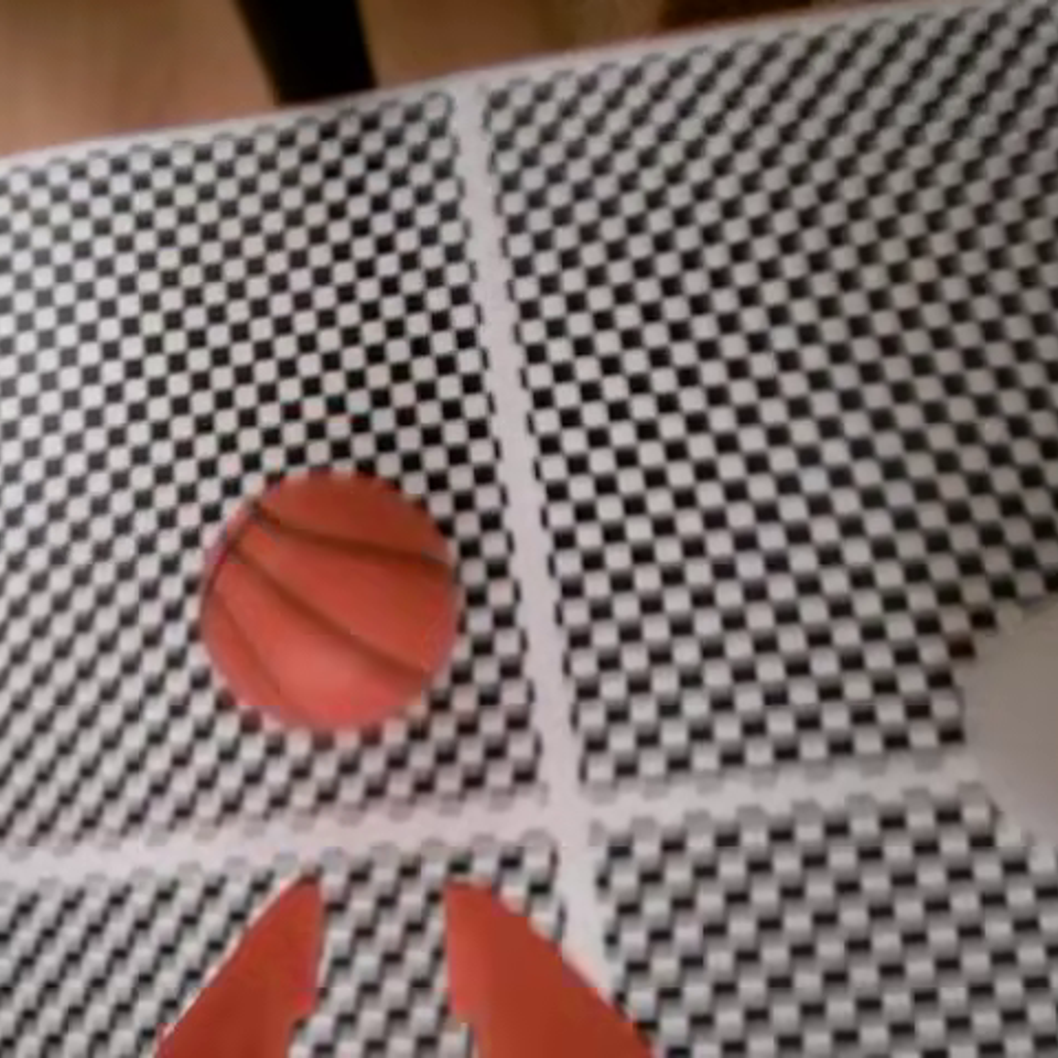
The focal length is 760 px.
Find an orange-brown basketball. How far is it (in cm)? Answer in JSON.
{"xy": [329, 600], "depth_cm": 15.1}
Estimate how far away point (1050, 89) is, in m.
0.209
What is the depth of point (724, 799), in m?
0.192
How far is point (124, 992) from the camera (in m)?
0.201
